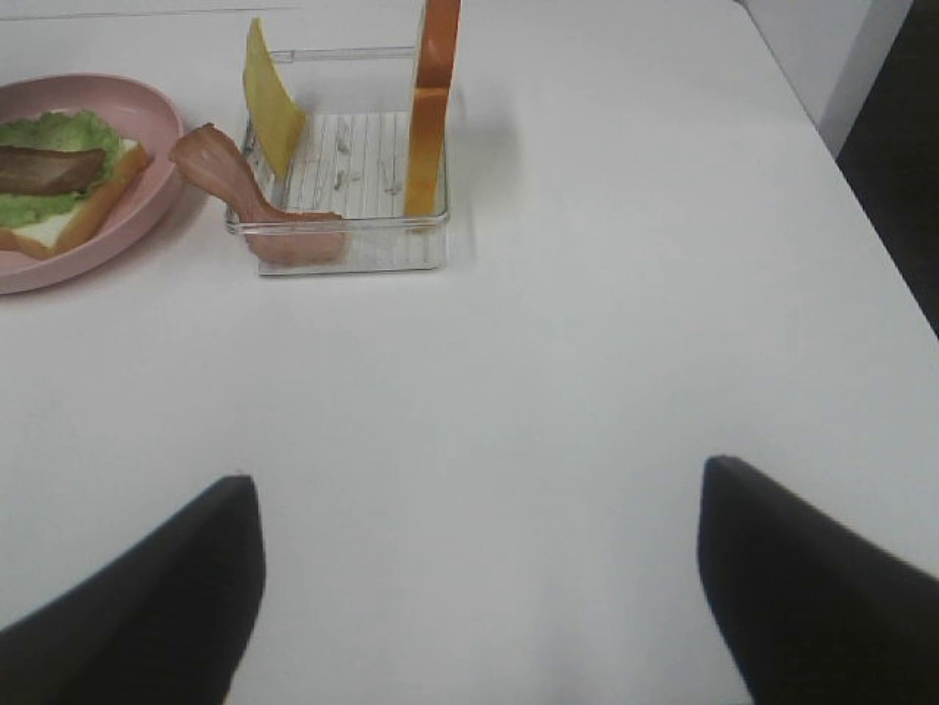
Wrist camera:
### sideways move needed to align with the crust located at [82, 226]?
left: 24.0 centimetres

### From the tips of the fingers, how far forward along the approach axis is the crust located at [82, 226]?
~36.8 centimetres

